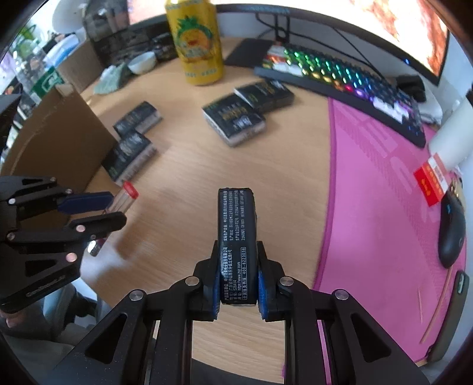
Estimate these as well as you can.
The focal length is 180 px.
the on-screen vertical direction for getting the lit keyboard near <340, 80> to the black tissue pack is down
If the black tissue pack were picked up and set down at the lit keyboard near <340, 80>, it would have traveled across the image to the right.
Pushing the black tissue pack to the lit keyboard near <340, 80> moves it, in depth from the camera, farther
